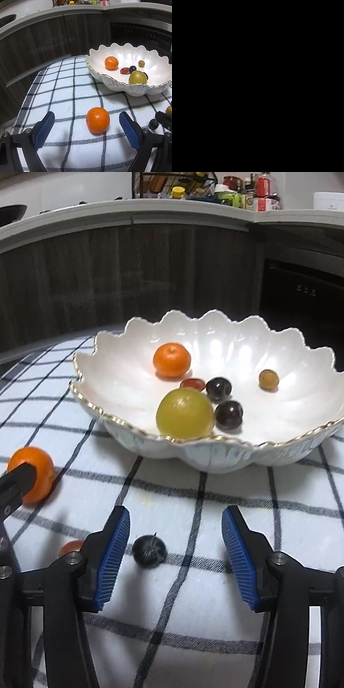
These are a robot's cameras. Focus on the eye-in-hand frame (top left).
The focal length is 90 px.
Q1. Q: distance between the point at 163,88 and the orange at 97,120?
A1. 5.7 in

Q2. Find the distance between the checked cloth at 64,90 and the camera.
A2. 9.6 in

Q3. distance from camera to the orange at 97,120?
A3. 5.0 in

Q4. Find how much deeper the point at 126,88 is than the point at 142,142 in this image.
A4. 4.1 in

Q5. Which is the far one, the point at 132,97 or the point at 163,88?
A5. the point at 132,97

